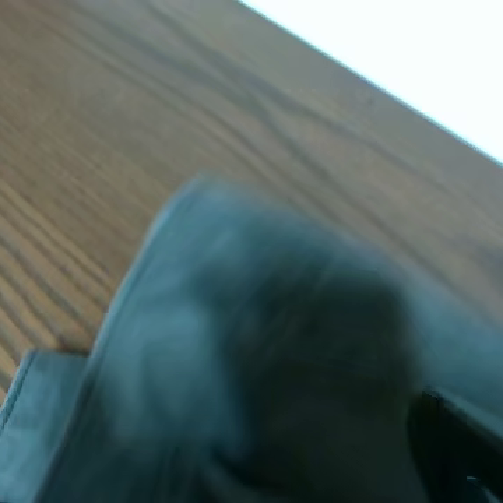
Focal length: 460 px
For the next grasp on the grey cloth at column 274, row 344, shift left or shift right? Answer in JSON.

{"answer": "right"}

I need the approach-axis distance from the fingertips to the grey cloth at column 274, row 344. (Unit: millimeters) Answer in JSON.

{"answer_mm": 111}

